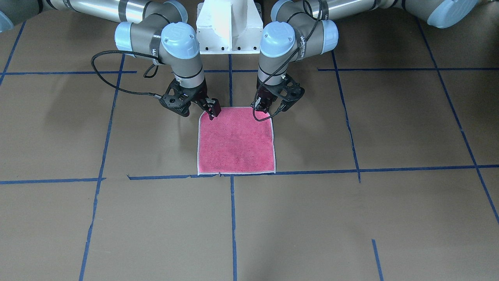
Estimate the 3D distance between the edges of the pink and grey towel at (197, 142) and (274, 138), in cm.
24.9
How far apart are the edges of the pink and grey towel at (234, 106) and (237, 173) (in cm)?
23.5
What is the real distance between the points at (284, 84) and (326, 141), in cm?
28.0
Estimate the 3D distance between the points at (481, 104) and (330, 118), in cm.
56.6
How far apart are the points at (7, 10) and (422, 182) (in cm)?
121.9
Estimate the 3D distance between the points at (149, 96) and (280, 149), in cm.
48.4
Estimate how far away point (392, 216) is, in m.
0.803
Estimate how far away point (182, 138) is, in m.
0.877
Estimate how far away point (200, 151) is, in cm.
86.0
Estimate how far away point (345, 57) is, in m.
1.050
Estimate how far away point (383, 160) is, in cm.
87.5
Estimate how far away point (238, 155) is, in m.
0.859
